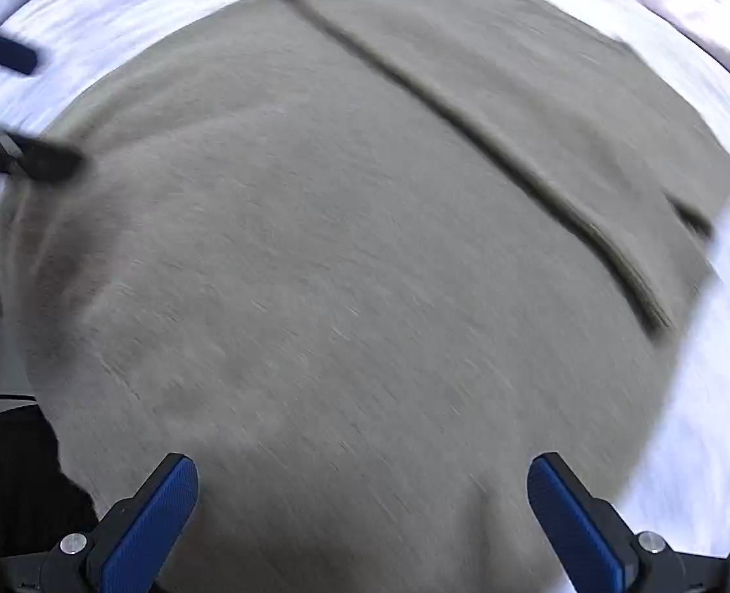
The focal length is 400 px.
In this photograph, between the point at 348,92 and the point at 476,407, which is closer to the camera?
the point at 476,407

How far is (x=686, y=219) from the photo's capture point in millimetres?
226

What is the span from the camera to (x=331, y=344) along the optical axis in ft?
0.54

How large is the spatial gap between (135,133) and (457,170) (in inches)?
7.80

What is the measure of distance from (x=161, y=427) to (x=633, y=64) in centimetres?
51.6

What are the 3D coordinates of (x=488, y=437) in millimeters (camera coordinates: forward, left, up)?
(155, -52, -58)

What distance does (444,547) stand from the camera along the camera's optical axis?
13.7 centimetres

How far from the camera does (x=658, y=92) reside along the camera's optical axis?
11.59 inches

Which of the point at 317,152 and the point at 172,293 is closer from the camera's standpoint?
the point at 172,293

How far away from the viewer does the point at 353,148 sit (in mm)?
210

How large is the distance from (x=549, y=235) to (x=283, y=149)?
0.492 feet

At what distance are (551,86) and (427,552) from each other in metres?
0.32

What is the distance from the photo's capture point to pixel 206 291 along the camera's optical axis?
6.66 inches

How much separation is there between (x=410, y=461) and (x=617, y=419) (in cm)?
10.8

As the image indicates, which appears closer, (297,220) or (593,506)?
(593,506)

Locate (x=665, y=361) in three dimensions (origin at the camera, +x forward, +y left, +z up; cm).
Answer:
(17.9, -17.0, -3.1)

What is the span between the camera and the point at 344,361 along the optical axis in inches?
6.40

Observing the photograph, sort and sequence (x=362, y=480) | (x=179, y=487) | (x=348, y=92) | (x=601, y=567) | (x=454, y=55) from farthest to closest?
(x=454, y=55) > (x=348, y=92) > (x=362, y=480) > (x=179, y=487) > (x=601, y=567)

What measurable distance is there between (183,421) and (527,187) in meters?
0.21

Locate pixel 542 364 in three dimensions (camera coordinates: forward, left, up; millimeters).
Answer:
(170, -82, -30)

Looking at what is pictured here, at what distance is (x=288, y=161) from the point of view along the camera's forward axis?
0.20 m

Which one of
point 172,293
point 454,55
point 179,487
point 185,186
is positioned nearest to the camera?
point 179,487

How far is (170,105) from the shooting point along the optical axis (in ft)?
0.73
